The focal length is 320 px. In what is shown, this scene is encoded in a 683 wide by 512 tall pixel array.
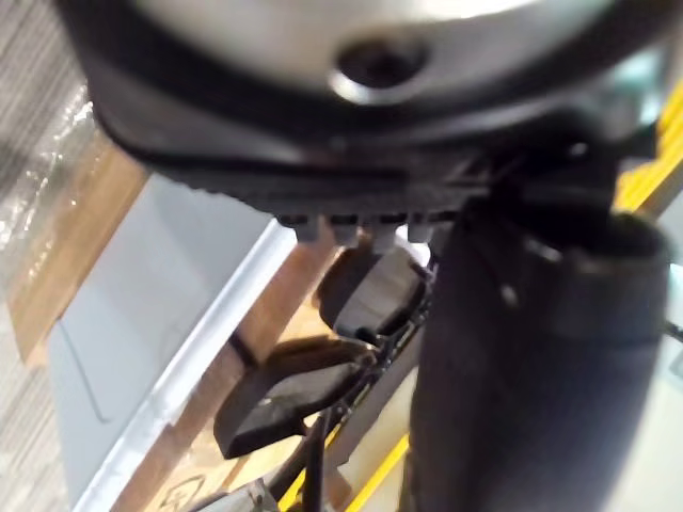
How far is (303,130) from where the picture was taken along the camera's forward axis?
49 mm

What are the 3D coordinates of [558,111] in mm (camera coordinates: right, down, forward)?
(29, -23, 45)

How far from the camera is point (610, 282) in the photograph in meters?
0.041

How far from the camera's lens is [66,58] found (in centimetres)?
50.7

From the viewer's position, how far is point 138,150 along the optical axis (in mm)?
54

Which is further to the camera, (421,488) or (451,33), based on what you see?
(421,488)

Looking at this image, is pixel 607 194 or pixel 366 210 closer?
pixel 607 194

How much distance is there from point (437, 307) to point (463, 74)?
39mm

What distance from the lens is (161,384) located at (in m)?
0.332

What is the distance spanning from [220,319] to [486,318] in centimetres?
29.9

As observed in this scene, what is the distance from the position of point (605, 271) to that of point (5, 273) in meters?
0.917

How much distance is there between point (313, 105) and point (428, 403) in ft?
0.192

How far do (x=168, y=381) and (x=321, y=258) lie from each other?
204 mm

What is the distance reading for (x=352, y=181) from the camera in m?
0.056

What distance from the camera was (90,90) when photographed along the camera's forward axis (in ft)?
0.159

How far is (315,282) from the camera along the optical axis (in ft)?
1.219

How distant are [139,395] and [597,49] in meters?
0.429

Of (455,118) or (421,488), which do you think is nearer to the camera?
(455,118)

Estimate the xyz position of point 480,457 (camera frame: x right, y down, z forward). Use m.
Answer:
(0.021, 0.031, 0.054)

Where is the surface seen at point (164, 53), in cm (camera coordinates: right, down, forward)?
(-2.6, -3.0, 4.3)

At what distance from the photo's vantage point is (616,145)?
0.049 metres
